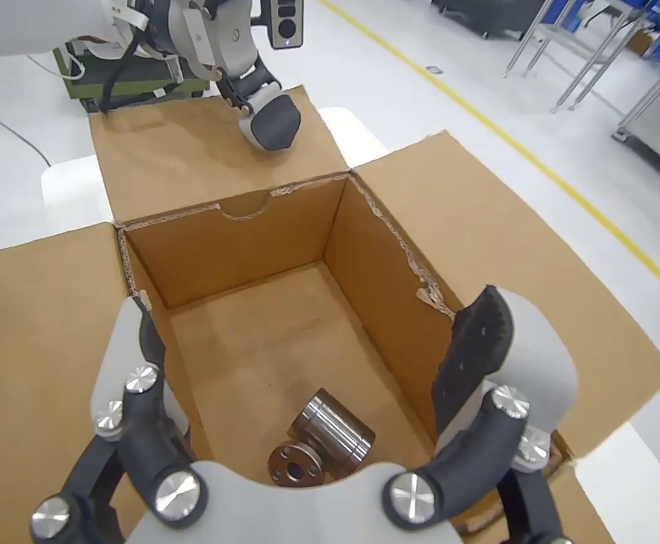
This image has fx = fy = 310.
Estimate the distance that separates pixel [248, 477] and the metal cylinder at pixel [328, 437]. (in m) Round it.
~0.09 metres
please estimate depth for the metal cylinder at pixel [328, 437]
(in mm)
~284 millimetres
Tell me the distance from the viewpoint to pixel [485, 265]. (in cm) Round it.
~28 centimetres
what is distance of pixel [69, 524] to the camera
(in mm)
~56 millimetres
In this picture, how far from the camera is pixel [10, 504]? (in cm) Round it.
~13 centimetres
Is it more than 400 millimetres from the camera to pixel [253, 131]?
No
